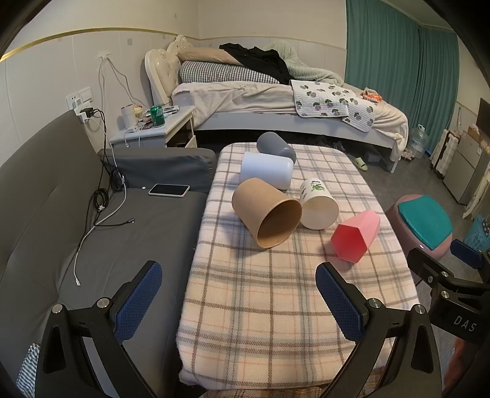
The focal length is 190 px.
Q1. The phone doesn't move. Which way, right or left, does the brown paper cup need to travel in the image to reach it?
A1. left

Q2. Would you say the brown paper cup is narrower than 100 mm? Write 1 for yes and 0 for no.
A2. 1

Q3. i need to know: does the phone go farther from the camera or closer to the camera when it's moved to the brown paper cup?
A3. closer

